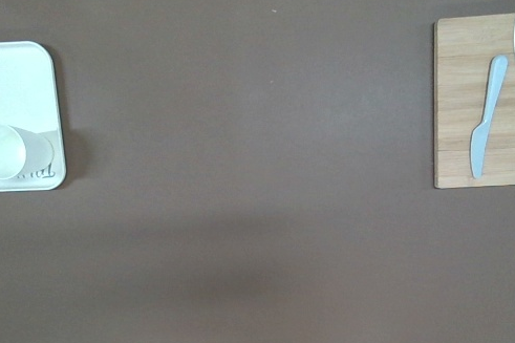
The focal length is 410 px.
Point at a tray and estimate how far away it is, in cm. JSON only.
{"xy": [0, 82], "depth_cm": 60.9}
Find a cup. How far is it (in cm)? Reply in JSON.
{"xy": [6, 152], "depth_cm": 59.1}
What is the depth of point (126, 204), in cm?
63.4
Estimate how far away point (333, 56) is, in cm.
58.4
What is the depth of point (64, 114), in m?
0.615
